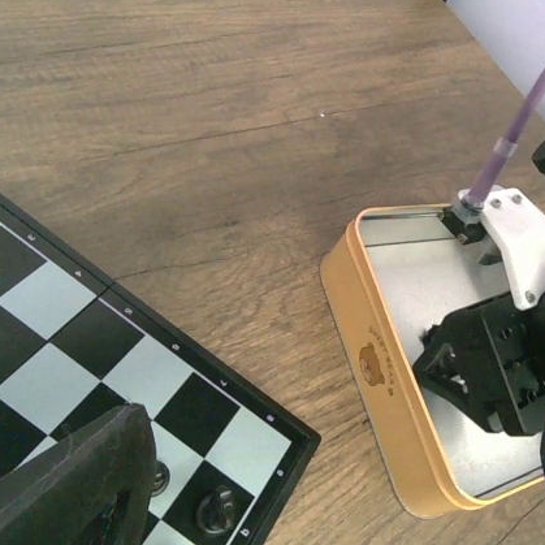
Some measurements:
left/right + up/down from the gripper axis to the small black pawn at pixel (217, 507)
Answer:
6.1 cm left and 13.9 cm down
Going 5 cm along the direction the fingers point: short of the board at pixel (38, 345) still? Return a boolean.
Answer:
true
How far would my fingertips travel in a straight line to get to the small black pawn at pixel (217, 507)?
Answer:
~17.8 cm
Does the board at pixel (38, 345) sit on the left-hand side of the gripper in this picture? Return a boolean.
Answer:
true
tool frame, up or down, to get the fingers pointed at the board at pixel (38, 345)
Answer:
down
